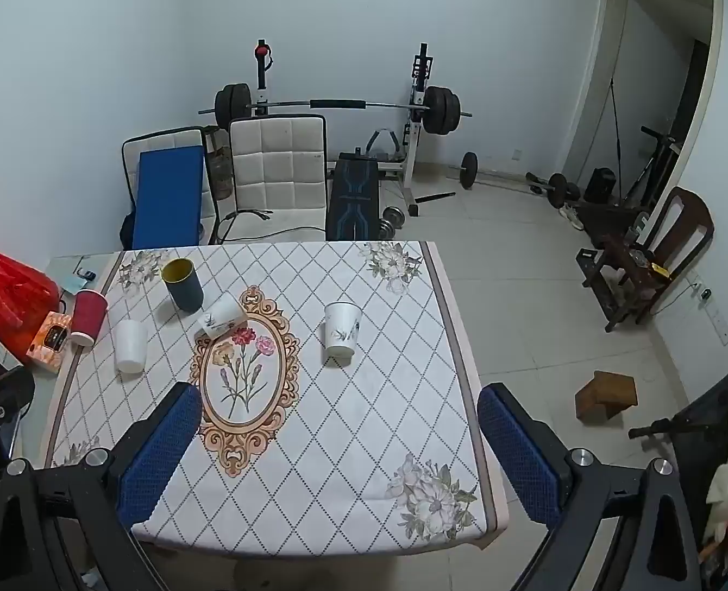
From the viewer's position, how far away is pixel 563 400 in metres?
1.396

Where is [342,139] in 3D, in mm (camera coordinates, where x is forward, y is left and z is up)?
(2315, 146, 1165)

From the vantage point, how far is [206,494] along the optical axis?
42.2cm

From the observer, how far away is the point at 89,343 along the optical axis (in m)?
0.546

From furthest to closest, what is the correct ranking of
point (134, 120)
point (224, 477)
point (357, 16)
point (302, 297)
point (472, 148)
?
point (472, 148)
point (357, 16)
point (134, 120)
point (302, 297)
point (224, 477)

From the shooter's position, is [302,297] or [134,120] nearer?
[302,297]

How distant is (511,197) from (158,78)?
2.728 m

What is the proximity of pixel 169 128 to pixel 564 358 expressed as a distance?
8.263 ft

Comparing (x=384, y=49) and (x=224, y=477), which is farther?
(x=384, y=49)

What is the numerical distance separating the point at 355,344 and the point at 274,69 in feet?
6.952

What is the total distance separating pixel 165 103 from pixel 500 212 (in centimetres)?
241.6

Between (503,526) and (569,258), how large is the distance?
2270 mm

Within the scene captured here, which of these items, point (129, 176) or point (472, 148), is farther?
point (472, 148)

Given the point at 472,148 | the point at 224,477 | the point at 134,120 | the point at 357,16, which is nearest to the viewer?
the point at 224,477

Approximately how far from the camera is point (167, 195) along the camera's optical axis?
1128 mm

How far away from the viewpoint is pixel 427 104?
1.862m

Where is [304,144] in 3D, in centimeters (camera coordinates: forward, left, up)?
(124.8, 23.4, 61.3)

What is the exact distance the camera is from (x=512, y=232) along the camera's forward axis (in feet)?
7.389

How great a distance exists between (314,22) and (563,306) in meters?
2.403

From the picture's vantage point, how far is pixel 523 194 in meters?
2.712

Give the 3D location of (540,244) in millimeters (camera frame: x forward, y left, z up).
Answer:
(2208, -1304, 368)

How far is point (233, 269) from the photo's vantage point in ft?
2.445

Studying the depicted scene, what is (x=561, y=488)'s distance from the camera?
6.5cm
